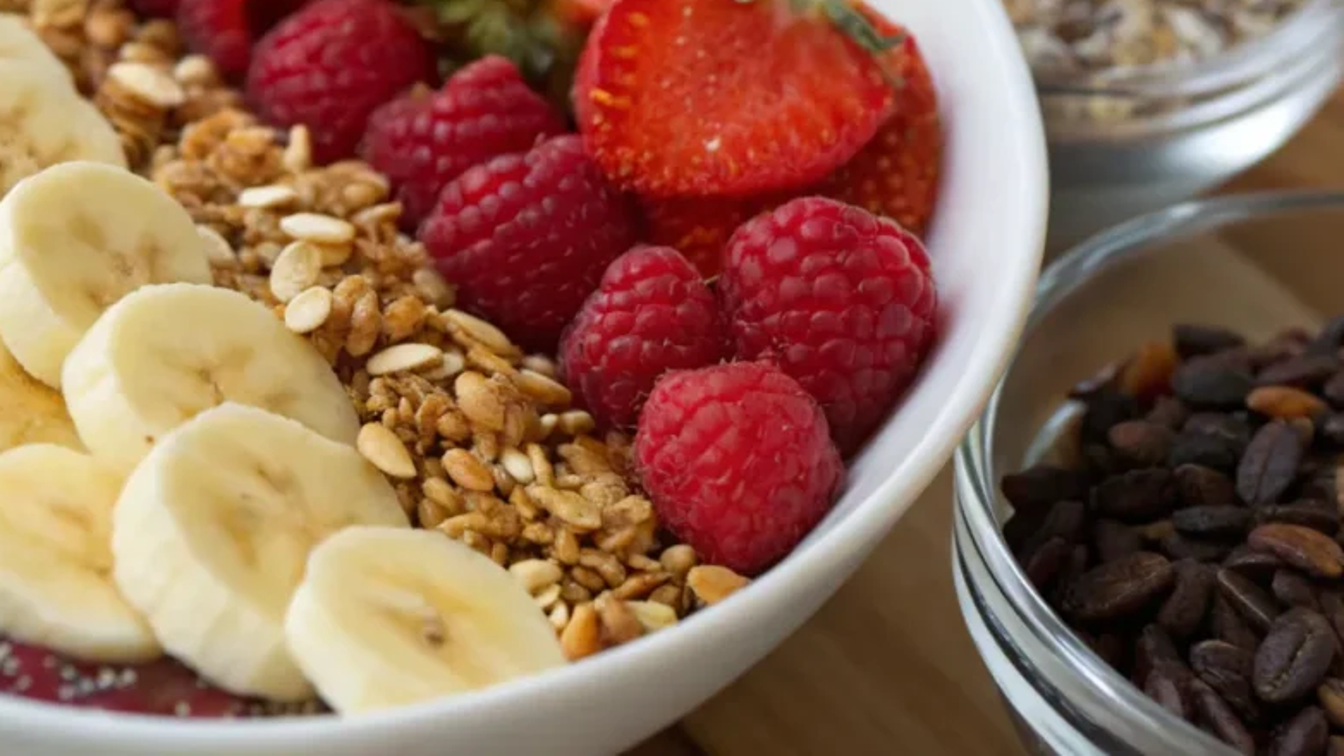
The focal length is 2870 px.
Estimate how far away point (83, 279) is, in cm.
31.0
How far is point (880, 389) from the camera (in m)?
0.315
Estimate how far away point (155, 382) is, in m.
0.297
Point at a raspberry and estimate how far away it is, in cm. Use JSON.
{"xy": [832, 306], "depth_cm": 31.2}
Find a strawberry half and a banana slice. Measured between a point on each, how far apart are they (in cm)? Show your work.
Strawberry half: pixel (731, 74), depth ≈ 33.5 cm
Banana slice: pixel (238, 536), depth ≈ 28.4 cm
Offset in the image plane ≈ 7.2 cm
Depth offset = 33.5 − 28.4 = 5.1 cm
Straight-line distance = √(offset in the image plane² + depth offset²) = √(7.2² + 5.1²) = 8.8 cm
